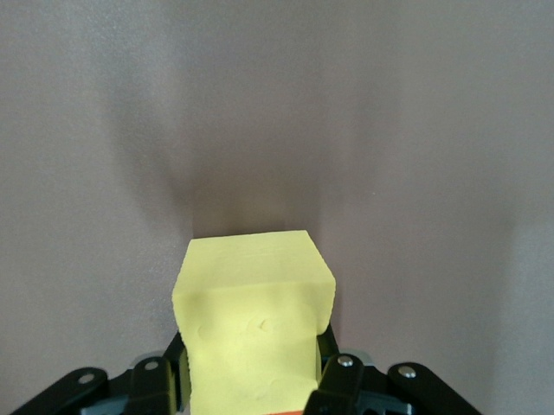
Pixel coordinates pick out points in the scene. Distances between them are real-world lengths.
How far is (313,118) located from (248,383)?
0.128 m

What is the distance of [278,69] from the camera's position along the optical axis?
0.165m

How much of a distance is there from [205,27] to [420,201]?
0.493 feet

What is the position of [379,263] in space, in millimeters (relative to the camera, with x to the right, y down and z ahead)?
(62, 34, 207)

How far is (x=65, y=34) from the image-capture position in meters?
0.146

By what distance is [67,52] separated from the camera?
0.148 m

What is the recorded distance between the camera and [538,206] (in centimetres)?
21.7

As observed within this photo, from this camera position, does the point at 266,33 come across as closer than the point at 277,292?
No

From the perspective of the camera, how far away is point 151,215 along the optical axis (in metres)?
0.175

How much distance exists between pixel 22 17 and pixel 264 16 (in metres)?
0.104

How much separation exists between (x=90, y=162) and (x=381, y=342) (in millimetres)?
207

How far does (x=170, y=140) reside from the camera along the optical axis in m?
0.166

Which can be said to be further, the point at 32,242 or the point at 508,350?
the point at 508,350

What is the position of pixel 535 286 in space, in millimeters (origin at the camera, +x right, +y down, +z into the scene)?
(183, 55, 236)

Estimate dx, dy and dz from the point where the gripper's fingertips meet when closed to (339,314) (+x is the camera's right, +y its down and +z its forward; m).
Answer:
(0.049, 0.007, 0.048)

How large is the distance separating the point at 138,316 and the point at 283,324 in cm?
10.1

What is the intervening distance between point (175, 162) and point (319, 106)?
0.080 m

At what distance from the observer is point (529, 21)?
0.180 meters

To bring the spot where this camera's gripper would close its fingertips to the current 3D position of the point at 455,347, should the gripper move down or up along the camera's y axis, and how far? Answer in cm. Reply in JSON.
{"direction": "down", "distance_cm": 4.1}

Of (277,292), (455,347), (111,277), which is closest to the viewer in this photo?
(277,292)

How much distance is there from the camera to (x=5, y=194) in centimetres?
15.9

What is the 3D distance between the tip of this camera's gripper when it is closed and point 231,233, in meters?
0.053

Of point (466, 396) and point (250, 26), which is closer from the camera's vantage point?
point (250, 26)

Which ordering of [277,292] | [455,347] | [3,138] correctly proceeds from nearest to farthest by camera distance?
[277,292] < [3,138] < [455,347]

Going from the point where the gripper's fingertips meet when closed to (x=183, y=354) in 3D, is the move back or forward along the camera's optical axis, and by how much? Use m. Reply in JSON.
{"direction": "back", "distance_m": 0.039}

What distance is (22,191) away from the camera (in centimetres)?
16.0

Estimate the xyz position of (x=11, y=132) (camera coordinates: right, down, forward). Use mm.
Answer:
(-123, -35, 153)
